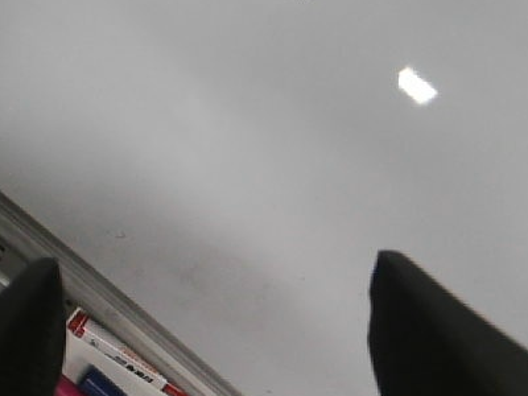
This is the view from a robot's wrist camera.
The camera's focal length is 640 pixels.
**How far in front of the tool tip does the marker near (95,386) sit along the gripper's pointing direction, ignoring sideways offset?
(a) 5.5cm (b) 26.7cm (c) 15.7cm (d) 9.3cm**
(b) 26.7cm

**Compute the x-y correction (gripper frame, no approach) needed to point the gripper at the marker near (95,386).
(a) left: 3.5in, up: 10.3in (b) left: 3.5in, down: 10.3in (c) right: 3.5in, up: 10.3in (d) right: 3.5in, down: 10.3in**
(b) left: 3.5in, down: 10.3in

